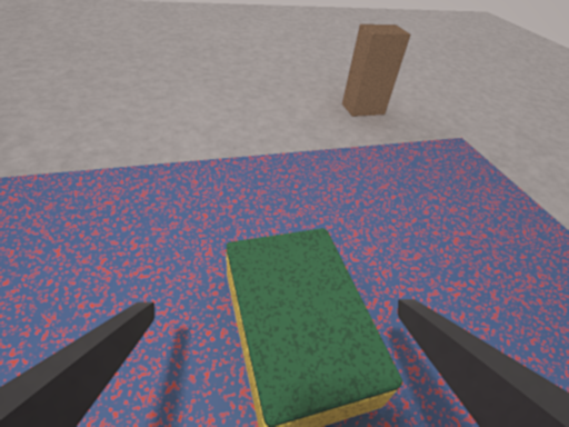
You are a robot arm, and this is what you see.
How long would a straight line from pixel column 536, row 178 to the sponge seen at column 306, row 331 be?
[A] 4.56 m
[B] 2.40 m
B

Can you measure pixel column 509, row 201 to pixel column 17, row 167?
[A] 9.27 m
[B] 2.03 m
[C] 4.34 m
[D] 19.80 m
B

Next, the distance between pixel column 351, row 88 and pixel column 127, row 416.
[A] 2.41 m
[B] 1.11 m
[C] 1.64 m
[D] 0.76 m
A

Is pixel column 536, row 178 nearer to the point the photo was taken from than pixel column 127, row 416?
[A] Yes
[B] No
B

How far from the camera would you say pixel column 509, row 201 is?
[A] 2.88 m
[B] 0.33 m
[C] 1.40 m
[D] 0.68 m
B

